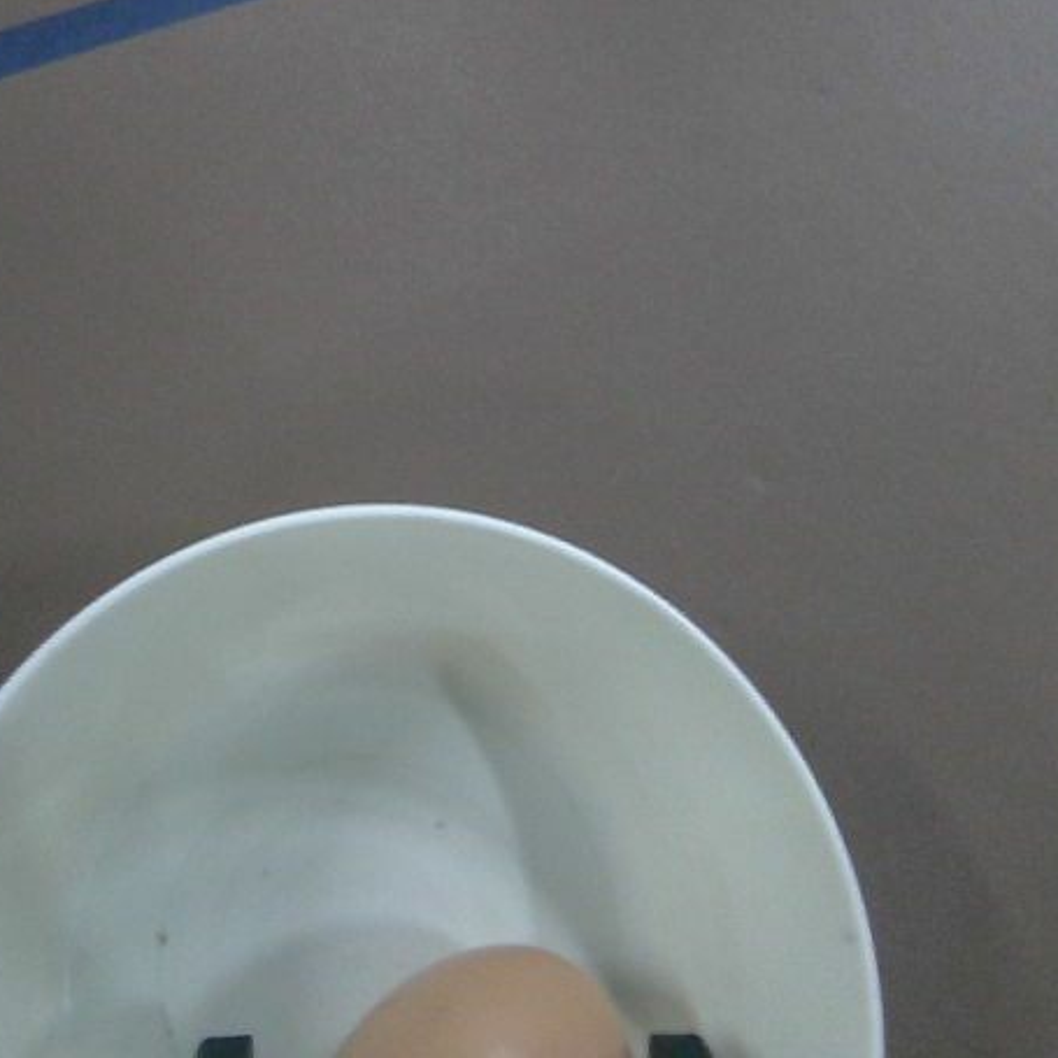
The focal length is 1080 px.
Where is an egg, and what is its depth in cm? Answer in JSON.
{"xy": [501, 1001], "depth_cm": 15.4}
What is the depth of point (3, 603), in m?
0.175
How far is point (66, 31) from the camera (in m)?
0.205
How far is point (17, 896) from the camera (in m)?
0.150
